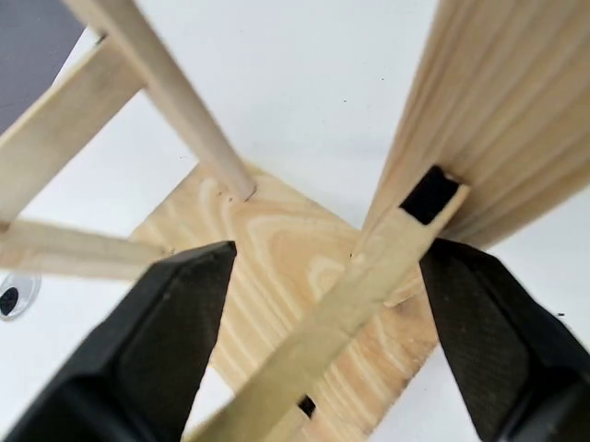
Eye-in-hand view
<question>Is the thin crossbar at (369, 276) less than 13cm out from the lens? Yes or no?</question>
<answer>yes</answer>
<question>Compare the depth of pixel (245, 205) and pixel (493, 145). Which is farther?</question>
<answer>pixel (245, 205)</answer>
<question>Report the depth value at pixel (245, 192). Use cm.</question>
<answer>23.5cm</answer>
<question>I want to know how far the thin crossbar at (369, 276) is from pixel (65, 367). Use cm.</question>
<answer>6.2cm</answer>
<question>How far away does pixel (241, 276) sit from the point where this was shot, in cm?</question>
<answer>21.7cm</answer>
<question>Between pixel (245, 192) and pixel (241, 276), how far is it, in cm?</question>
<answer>7.1cm</answer>
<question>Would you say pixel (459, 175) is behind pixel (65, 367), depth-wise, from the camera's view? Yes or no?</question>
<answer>yes</answer>
